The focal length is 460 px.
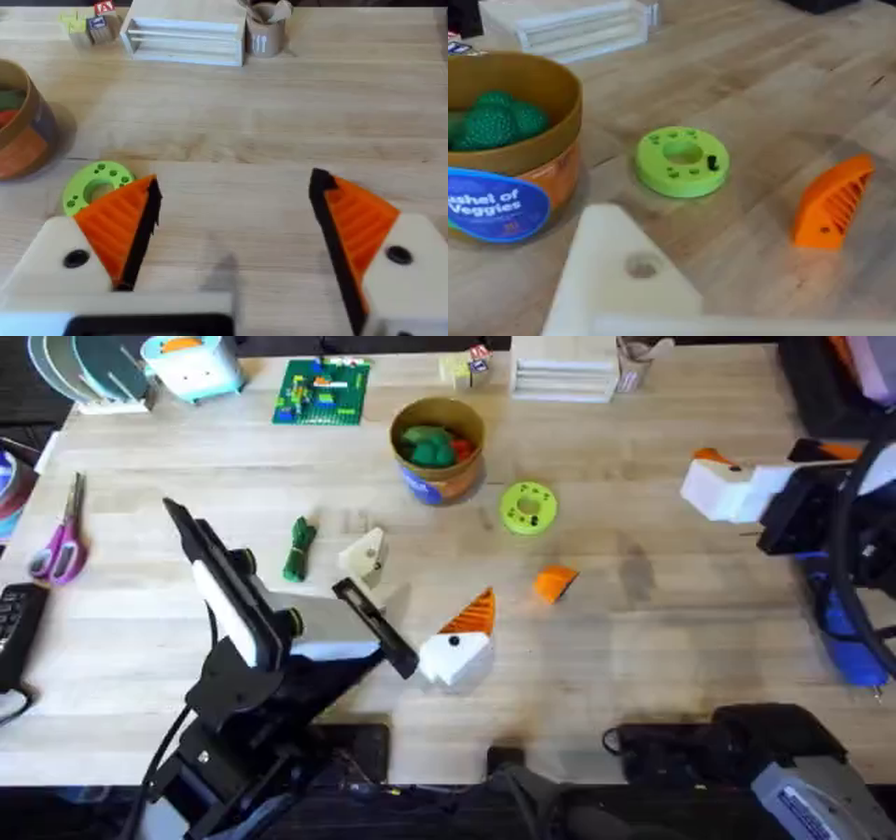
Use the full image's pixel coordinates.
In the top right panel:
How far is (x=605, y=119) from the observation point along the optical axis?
0.51 metres

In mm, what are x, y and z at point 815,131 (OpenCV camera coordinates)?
(164, -41, 512)

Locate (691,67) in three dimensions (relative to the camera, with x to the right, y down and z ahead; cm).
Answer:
(2.8, -13.5, 61.3)

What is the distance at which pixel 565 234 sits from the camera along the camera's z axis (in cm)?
37.4

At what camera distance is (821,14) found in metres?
0.82

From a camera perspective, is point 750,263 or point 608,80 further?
point 608,80

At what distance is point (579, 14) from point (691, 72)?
16.2 centimetres

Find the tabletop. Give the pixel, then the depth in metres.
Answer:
[780, 64], 0.639 metres

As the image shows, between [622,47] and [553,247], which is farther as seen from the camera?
[622,47]

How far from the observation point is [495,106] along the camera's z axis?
31.6 cm

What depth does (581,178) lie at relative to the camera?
0.43 m

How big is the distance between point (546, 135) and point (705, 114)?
25.1 centimetres

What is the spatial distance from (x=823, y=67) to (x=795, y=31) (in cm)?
13.4

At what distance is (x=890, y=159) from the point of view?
0.48 metres

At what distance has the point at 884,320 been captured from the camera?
0.33 meters

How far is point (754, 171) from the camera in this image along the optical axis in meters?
0.45

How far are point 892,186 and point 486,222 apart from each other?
0.37 m

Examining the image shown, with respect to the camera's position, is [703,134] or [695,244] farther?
[703,134]
